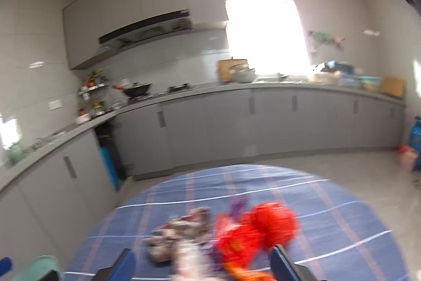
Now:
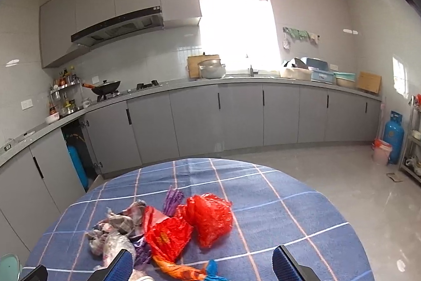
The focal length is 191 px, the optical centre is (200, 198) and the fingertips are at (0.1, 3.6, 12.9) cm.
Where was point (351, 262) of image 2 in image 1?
[392, 267]
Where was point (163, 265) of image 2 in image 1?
[236, 271]
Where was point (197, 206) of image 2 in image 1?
[269, 215]
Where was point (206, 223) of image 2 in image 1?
[276, 231]
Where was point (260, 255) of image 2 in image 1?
[320, 261]
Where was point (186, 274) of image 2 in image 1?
[261, 280]
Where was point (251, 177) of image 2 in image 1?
[302, 186]
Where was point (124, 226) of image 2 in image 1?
[189, 233]
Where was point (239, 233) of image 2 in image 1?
[301, 239]
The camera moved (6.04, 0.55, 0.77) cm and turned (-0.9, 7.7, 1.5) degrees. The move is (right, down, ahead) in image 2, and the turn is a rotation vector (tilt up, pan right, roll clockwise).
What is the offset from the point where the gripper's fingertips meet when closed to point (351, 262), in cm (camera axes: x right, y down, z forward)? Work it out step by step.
Match in image 1: (392, 267)
Lens distortion: too large to triangulate
Depth by eye ≈ 17.8 cm
Right of the camera ≈ 19.6 cm
Down from the camera ≈ 8.3 cm
Offset = (right, down, depth) - fingertips = (19.6, 8.3, 17.8) - (0.1, 3.6, 12.9) = (19.5, 4.7, 4.9) cm
Between the fingers? no
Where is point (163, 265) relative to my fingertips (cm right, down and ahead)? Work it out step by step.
Match in image 1: (236, 271)
Lens distortion: too large to triangulate
Depth by eye ≈ 21.6 cm
Right of the camera ≈ -4.4 cm
Down from the camera ≈ 8.0 cm
Offset = (right, down, depth) - fingertips = (-4.4, 8.0, 21.6) - (0.1, 3.6, 12.9) = (-4.5, 4.4, 8.7) cm
Between the fingers? no
